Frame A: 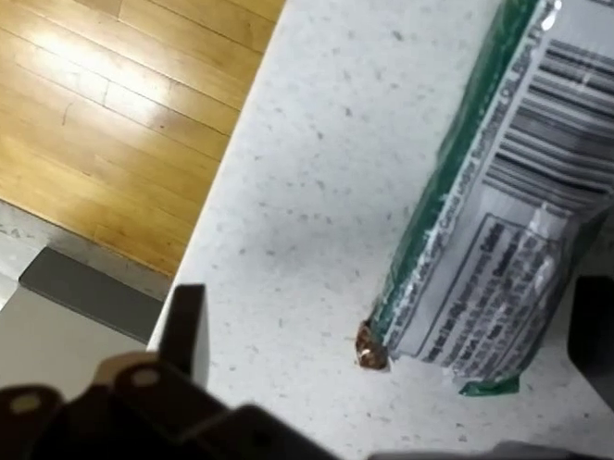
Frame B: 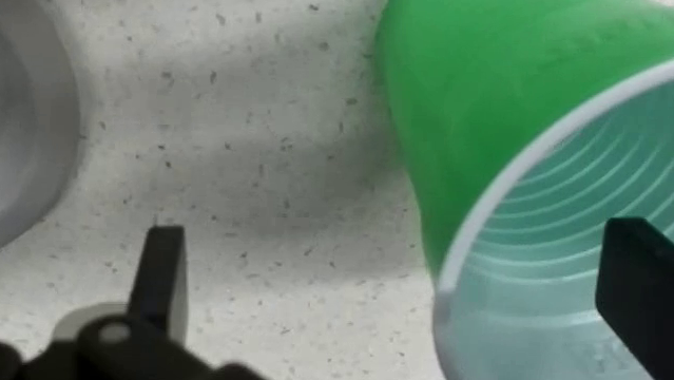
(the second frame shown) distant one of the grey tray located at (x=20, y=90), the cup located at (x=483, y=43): The grey tray.
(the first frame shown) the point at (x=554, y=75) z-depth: 12.5 cm.
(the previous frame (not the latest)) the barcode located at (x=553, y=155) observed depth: 13.2 cm.
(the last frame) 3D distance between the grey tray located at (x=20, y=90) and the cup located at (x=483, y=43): 13.3 cm.
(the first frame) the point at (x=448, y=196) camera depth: 14.7 cm.
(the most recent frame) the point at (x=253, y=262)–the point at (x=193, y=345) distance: 4.4 cm.
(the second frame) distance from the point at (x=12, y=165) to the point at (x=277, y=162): 8.4 cm.
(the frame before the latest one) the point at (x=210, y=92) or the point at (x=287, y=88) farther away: The point at (x=210, y=92).
